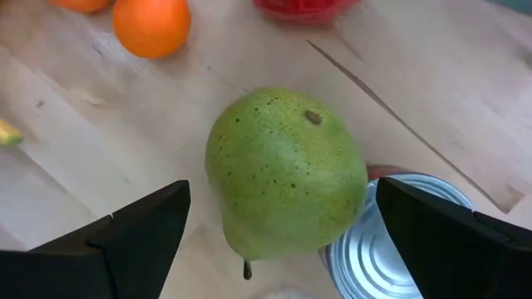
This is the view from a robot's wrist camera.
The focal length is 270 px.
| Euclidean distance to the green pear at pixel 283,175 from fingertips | 0.011 m |
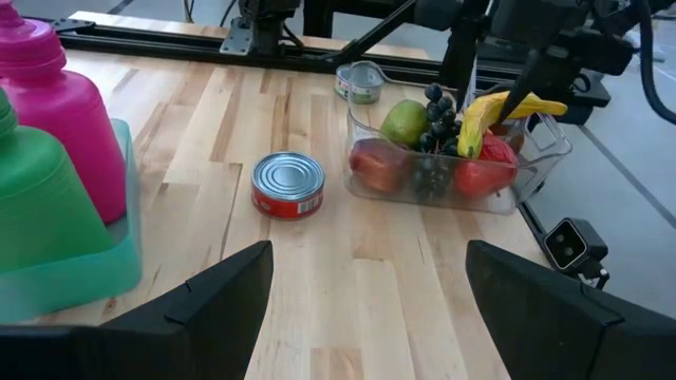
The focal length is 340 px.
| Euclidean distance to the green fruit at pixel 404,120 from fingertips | 0.363 m |
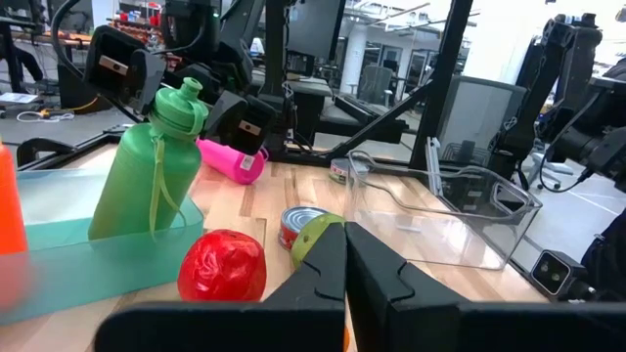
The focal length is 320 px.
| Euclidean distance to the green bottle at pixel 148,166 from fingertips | 0.217 m |
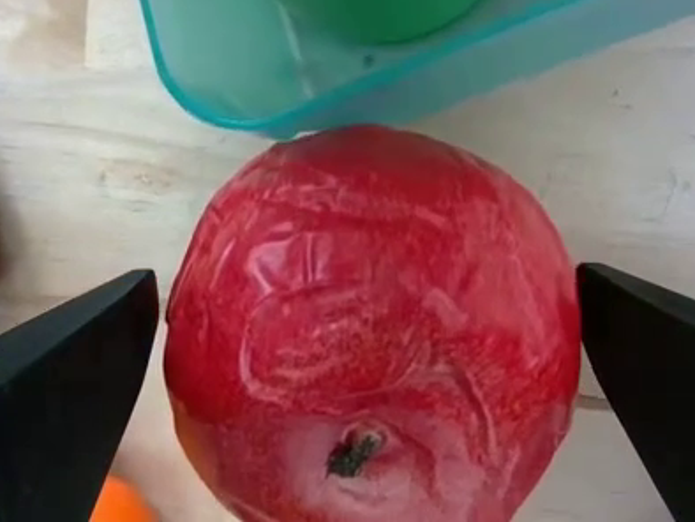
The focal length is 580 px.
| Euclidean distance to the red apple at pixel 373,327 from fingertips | 0.034 m |
